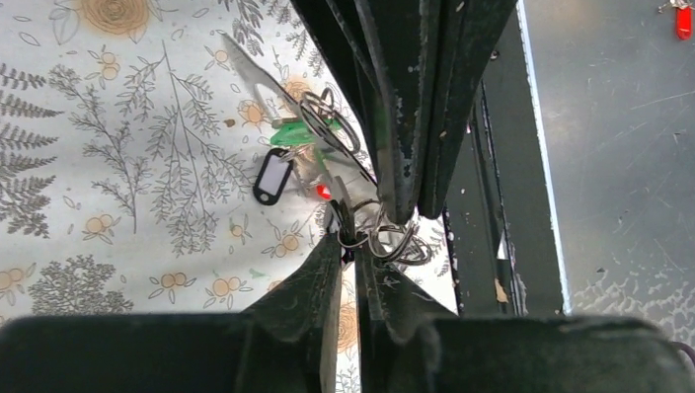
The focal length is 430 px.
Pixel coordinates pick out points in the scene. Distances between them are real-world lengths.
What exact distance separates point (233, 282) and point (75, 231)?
110 mm

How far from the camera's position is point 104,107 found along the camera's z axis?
294 millimetres

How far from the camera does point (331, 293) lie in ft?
0.343

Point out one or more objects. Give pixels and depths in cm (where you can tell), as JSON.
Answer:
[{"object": "keyring", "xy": [388, 242]}, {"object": "black tag", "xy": [272, 177], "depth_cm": 33.2}, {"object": "bare metal key", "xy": [269, 81], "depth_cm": 33.4}, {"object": "green tag", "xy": [299, 133]}]

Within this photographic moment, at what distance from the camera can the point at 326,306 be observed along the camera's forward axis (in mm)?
94

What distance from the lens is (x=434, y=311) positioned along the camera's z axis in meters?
0.080

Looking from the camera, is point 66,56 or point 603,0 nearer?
point 66,56

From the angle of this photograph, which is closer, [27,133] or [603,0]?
[27,133]

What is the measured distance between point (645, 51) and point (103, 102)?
56.3 centimetres

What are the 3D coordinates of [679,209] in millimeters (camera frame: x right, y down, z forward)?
(400, 16, 494)

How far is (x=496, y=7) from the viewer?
0.074 metres

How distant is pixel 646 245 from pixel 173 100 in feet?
1.674

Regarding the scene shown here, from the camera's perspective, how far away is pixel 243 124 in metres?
0.326

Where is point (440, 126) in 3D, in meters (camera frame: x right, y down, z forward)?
(0.020, -0.015, 0.089)

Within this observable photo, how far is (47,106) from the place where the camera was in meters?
0.283

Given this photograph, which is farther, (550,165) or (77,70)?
(550,165)

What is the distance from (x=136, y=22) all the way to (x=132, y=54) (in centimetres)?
2.4

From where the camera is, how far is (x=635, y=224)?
1.531 feet
